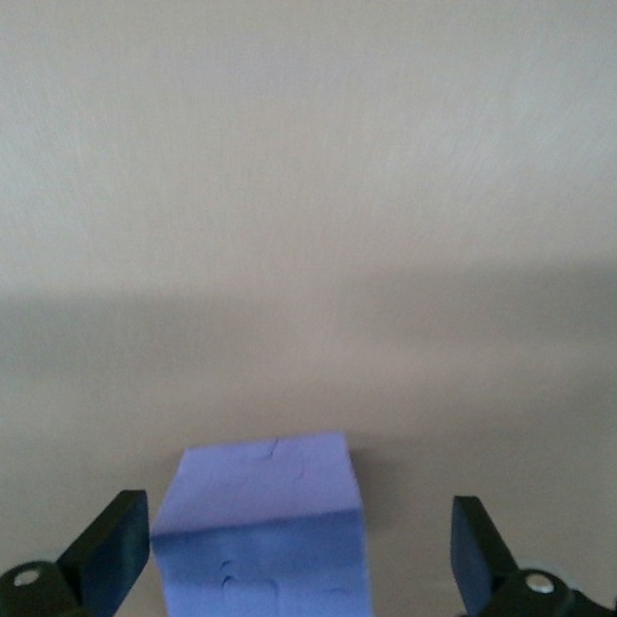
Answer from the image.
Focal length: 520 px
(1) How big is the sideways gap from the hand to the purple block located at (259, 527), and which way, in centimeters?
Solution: 1.0 centimeters left
